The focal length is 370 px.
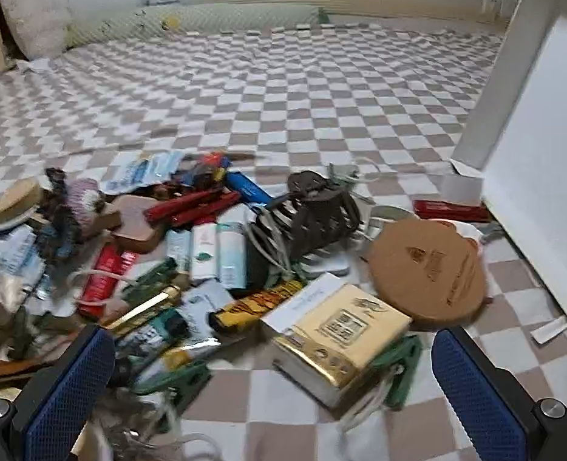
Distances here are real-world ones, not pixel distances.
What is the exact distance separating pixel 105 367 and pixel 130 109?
61.2 cm

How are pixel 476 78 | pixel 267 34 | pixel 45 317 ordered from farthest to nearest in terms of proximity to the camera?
pixel 267 34 > pixel 476 78 > pixel 45 317

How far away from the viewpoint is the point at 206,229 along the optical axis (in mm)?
334

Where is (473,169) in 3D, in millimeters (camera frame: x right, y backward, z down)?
(236, -419, -75)

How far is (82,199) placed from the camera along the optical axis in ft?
0.91

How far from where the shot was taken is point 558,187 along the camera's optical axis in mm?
284

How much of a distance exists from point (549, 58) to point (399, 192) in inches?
9.66

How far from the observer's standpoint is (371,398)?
0.20 metres

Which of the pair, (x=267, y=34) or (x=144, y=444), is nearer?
(x=144, y=444)

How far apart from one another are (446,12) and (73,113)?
1.34 m

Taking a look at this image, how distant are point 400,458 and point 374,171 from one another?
1.048ft

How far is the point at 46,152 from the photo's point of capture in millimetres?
498

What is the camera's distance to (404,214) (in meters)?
0.33

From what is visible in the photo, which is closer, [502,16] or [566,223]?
[566,223]

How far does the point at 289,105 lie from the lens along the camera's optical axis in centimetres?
58.6

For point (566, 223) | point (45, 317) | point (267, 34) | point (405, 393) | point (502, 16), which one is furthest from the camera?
point (502, 16)

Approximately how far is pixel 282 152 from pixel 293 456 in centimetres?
35.9

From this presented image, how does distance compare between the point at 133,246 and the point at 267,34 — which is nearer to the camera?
the point at 133,246

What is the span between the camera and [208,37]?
1.01m

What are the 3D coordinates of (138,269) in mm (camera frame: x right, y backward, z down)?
(-124, -305, 34)

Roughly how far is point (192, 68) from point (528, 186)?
717mm

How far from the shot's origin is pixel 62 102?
0.67 m

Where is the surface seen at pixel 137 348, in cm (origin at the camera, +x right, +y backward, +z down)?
(-9.3, -21.9, 7.6)
